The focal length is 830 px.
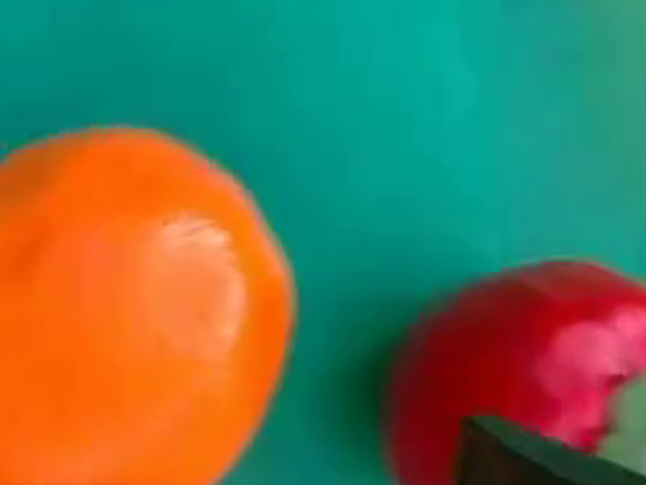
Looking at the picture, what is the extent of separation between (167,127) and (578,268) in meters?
0.096

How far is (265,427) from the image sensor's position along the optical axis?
20.7 cm

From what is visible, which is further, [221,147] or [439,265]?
[439,265]

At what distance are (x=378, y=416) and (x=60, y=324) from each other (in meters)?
0.111

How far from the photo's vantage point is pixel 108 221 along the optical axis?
0.133m

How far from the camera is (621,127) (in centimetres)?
24.6

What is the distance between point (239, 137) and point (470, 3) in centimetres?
6.9

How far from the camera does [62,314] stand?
128mm

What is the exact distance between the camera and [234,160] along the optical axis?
0.666 feet

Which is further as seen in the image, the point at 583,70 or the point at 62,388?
the point at 583,70

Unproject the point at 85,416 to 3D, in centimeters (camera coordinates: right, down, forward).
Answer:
(-3.7, 2.8, 12.7)

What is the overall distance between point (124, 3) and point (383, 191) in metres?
0.078

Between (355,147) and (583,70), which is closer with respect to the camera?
(355,147)

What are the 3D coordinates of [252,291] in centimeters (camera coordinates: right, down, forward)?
(-1.2, 0.8, 14.3)

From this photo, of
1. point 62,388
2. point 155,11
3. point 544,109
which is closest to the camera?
point 62,388

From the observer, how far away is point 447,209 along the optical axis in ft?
0.741

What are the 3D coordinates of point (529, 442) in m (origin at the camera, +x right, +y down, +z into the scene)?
(0.024, 0.024, 0.105)

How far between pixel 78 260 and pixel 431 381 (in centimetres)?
8.9

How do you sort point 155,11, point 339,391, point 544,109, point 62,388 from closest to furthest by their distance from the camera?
point 62,388 < point 155,11 < point 339,391 < point 544,109

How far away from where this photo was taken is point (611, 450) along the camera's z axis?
17.0 cm

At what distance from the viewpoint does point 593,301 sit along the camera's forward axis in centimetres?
18.3

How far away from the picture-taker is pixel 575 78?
240 mm

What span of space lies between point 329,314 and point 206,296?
0.080m
